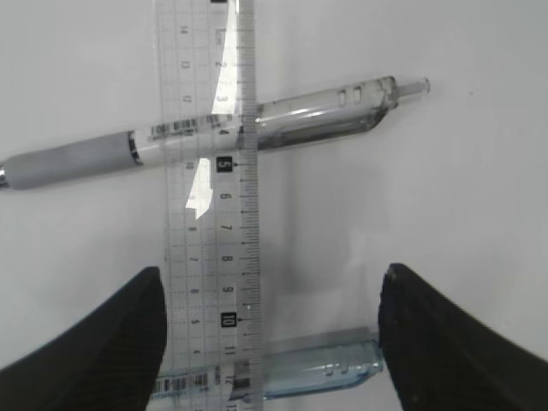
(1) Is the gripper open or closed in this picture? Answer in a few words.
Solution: It is open.
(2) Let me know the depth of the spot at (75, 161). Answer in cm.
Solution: Approx. 13.0 cm.
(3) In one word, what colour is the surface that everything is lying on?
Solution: White
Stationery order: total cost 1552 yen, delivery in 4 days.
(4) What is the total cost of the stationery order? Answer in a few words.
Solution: 1552 yen
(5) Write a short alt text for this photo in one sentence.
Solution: A clear ruler lies across two pens on a pale surface, with dark gripper fingers at the lower edge.
